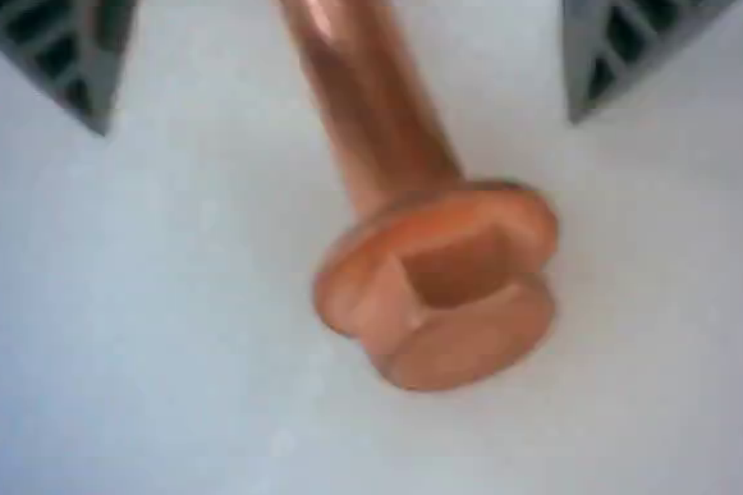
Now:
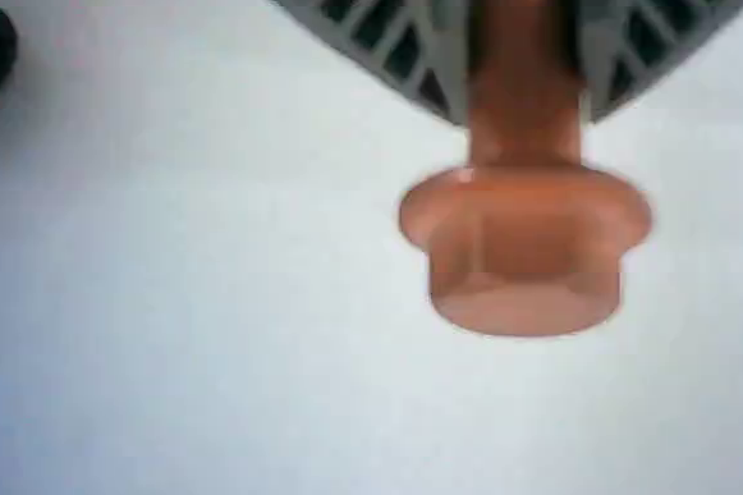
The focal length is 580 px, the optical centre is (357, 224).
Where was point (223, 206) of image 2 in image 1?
out of view
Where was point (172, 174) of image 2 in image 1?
out of view
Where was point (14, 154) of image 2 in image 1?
out of view
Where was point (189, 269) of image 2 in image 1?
out of view
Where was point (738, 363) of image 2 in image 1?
out of view
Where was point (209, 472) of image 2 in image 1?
out of view
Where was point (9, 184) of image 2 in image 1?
out of view
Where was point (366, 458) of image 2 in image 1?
out of view
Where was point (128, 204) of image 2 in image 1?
out of view
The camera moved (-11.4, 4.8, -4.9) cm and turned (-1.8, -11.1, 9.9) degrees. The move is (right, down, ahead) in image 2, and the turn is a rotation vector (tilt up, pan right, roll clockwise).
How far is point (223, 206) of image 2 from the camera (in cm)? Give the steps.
In image 1: out of view, so can't triangulate
Depth ~ 15.6 cm
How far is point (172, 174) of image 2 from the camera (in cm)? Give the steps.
In image 1: out of view, so can't triangulate
Depth ~ 15.3 cm
